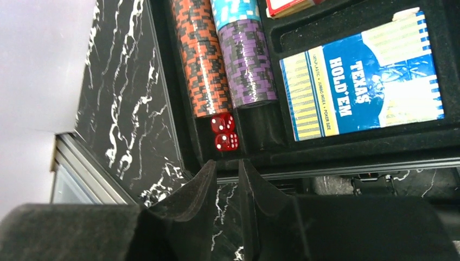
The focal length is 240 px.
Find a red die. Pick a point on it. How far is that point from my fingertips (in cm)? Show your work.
Where the fingertips would meet: pixel (227, 163), depth: about 14.9 cm
Red die: pixel (227, 142), depth: about 22.7 cm
Ahead = object depth - fingertip depth = 22.7 - 14.9 = 7.8 cm
Right of the fingertips: about -0.1 cm
Down from the fingertips: about -1.0 cm
Distance = sqrt(ahead^2 + right^2 + down^2) = sqrt(7.8^2 + (-0.1)^2 + (-1.0)^2) = 7.9 cm
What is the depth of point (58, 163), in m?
0.492
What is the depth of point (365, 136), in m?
0.158
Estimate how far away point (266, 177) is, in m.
0.184
